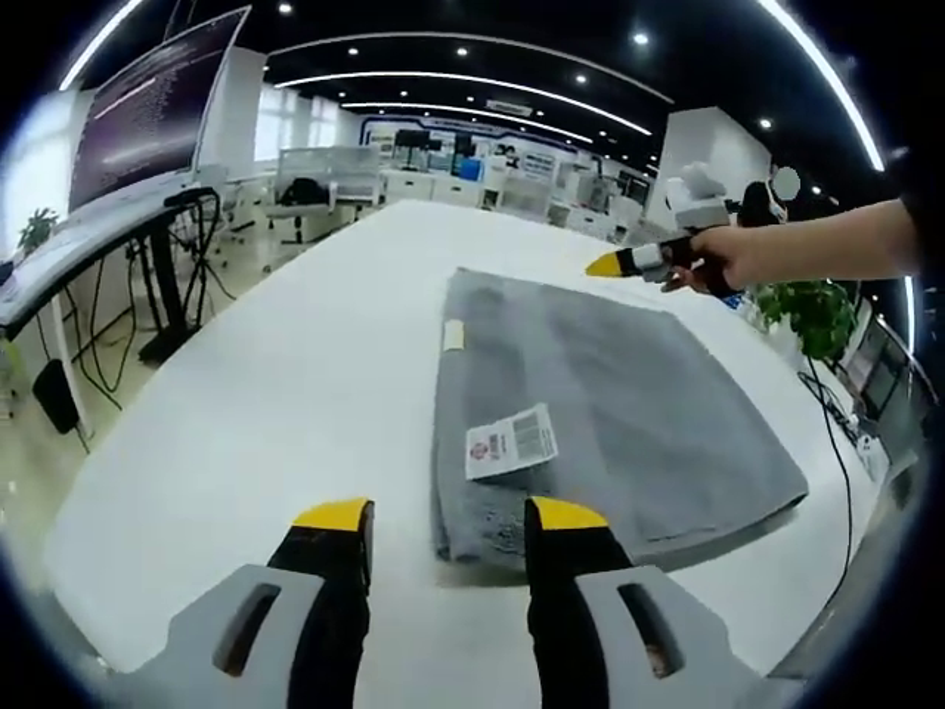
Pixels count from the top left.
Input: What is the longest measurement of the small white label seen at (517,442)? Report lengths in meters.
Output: 0.047 m
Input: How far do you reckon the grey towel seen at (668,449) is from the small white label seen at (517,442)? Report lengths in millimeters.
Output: 131 mm
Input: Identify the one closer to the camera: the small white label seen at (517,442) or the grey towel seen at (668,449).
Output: the small white label
